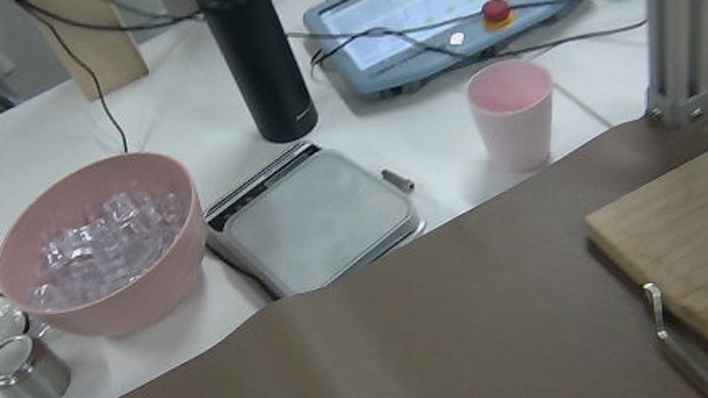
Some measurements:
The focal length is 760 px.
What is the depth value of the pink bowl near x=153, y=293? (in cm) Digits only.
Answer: 63.2
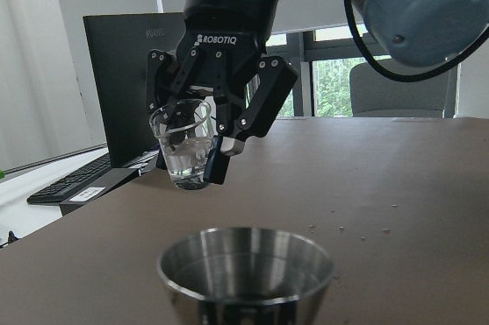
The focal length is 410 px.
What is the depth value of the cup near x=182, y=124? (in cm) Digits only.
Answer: 32.2
